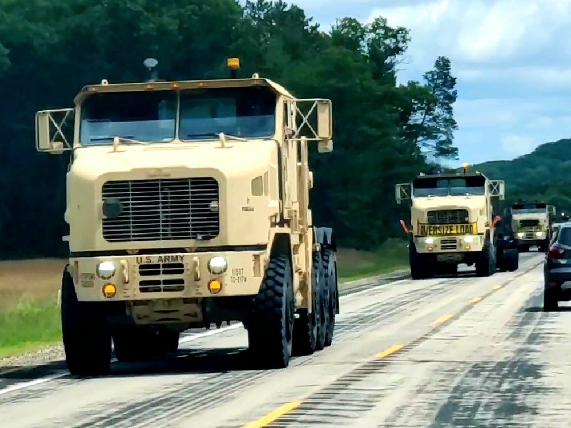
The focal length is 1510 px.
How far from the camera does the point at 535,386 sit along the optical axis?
48.4 feet

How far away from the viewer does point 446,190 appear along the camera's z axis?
45.4m

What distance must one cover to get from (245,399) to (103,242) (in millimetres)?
3525

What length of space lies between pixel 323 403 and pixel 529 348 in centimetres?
648

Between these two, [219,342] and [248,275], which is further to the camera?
[219,342]

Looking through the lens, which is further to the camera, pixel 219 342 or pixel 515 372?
pixel 219 342

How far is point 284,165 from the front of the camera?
17781 mm

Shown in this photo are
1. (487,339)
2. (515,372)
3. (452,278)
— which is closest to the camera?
(515,372)

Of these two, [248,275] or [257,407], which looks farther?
[248,275]

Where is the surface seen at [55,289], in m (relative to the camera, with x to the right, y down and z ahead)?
(-6.78, 2.21, 44.44)

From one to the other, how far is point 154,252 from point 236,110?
219 cm

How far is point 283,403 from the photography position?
44.1 feet

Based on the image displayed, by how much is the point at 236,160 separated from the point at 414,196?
2895cm

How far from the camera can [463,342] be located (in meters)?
20.7

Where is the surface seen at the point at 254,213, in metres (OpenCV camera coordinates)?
(-0.34, 0.00, 16.64)

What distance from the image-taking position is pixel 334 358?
18484mm

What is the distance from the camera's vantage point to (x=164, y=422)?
40.4ft

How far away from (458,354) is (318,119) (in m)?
3.48

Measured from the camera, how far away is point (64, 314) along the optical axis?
16922 mm

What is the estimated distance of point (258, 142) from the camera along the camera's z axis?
17.4m

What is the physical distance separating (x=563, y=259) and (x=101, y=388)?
13.2 meters

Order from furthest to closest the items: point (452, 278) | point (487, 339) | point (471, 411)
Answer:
point (452, 278) > point (487, 339) > point (471, 411)

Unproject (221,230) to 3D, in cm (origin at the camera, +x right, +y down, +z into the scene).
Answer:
(-70, 18, 1647)
